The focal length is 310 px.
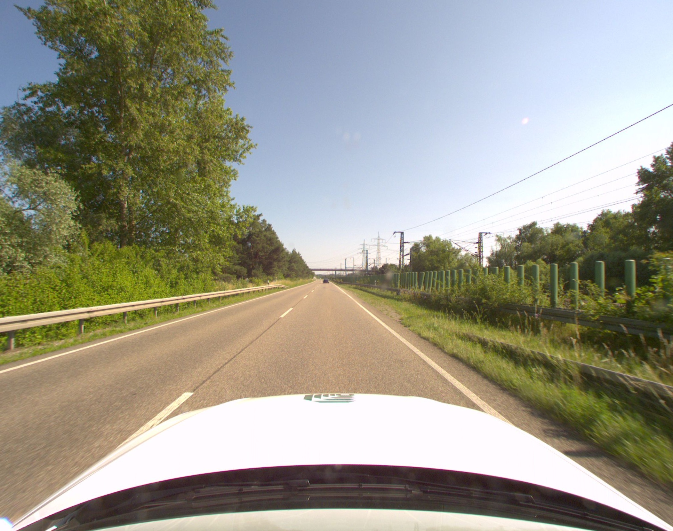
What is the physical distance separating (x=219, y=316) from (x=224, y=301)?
8.69 meters

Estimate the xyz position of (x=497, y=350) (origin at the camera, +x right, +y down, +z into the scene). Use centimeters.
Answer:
(295, 156, 581)

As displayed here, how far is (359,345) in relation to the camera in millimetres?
6952

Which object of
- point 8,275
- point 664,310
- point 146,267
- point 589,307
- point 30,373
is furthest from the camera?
point 146,267

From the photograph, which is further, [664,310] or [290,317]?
[290,317]

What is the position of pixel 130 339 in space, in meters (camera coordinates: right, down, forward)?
(-5.45, 1.92, 7.89)

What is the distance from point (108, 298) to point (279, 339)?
8605 mm

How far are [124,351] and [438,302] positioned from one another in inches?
481

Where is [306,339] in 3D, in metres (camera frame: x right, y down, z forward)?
(-0.76, 1.83, 7.63)

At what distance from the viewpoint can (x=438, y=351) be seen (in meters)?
6.30

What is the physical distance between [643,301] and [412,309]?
25.3 feet

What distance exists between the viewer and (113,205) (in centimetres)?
1989

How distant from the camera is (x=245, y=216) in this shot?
106ft

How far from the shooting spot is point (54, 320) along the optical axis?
301 inches

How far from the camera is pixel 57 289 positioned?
32.6 ft

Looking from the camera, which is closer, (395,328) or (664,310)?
(664,310)

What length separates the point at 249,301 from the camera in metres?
21.1

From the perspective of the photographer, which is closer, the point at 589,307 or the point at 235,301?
the point at 589,307

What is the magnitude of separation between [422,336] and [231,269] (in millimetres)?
60055

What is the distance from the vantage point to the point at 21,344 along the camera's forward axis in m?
7.23

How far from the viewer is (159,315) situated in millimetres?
13990

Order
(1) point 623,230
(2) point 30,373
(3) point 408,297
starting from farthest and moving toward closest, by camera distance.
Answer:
1. (1) point 623,230
2. (3) point 408,297
3. (2) point 30,373

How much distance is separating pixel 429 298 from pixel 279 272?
63.6m
